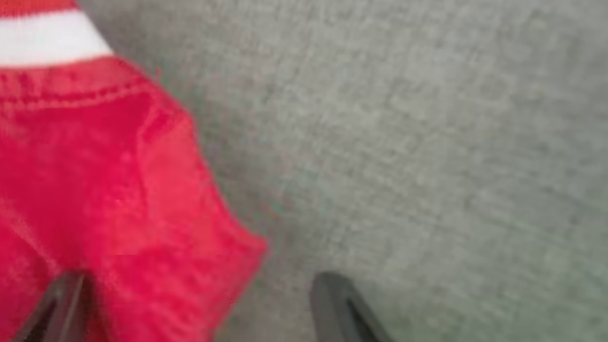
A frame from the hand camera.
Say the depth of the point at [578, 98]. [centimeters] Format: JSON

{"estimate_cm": 9.7}

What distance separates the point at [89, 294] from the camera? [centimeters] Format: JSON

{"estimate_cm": 9.3}

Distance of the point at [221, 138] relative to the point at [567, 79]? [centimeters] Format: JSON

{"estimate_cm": 5.5}

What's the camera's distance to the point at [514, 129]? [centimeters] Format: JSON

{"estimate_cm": 9.7}

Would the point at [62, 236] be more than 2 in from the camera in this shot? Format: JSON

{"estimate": true}

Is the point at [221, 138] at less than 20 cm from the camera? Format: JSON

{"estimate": true}

